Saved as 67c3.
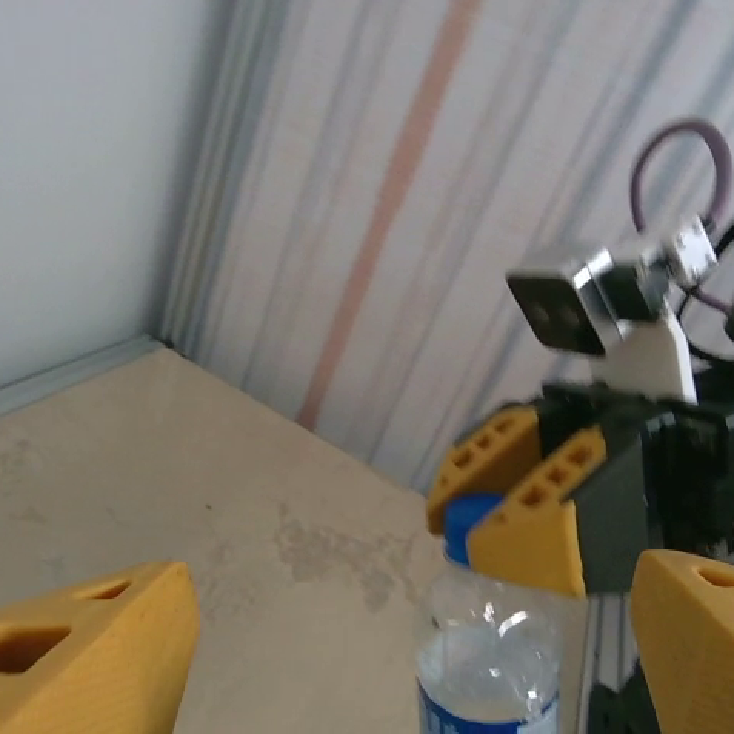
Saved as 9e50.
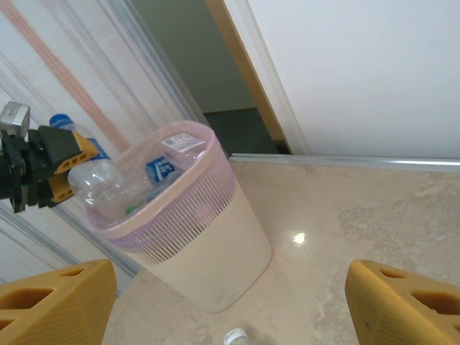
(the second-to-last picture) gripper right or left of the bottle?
Left
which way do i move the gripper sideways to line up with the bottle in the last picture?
Left
